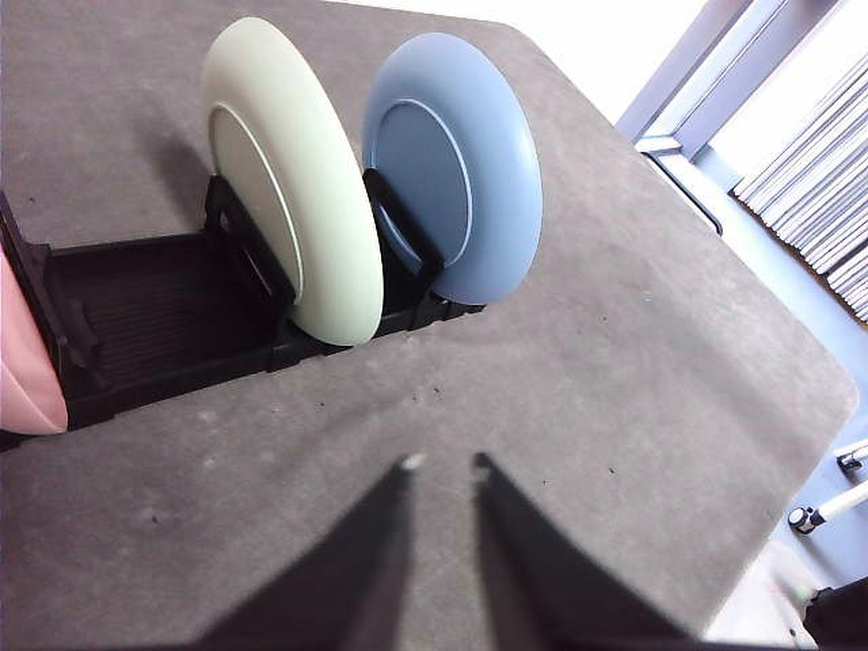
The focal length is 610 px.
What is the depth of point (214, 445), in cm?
37.4
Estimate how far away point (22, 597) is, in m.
0.286
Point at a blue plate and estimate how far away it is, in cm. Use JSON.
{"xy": [448, 132], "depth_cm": 39.7}
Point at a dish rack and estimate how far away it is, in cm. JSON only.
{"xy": [152, 319], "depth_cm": 40.2}
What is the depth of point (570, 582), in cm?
7.7
